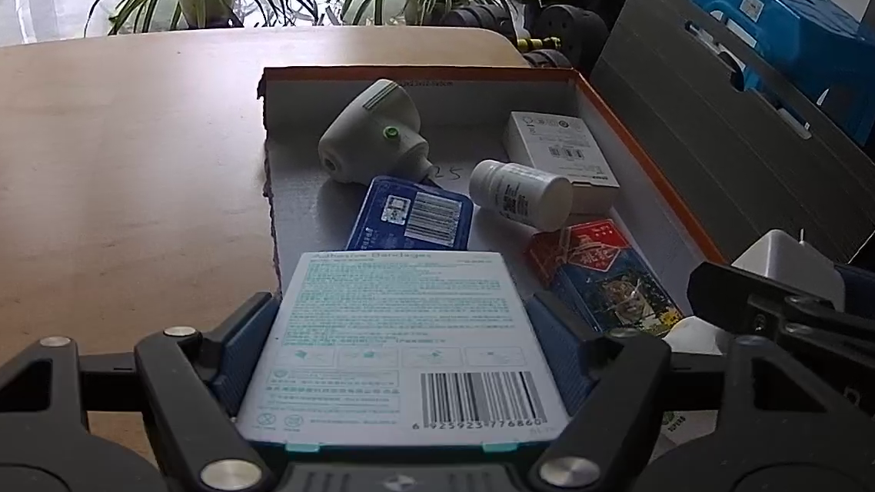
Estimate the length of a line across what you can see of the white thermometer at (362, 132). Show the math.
Actual span: about 5.7 cm
Edge pixels: (322, 135), (419, 129)
Span in pixels = sqrt((419 - 322)^2 + (135 - 129)^2) = 97 px
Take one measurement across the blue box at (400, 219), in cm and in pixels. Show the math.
Actual span: about 5.8 cm
Edge pixels: (358, 211), (470, 233)
Span in pixels = sqrt((470 - 358)^2 + (233 - 211)^2) = 114 px
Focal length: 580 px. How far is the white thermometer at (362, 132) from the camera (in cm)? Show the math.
Distance = focal length * actual span / span in pixels = 580 * 5.7 / 97 = 34.1 cm
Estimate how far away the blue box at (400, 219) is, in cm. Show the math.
Distance = focal length * actual span / span in pixels = 580 * 5.8 / 114 = 29.5 cm
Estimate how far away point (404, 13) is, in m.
1.226
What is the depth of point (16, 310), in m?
0.247
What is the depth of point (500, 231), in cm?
33.9
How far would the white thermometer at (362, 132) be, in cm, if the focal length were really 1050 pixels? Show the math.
Distance = focal length * actual span / span in pixels = 1050 * 5.7 / 97 = 61.7 cm
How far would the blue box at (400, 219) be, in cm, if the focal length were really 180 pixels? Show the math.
Distance = focal length * actual span / span in pixels = 180 * 5.8 / 114 = 9.2 cm
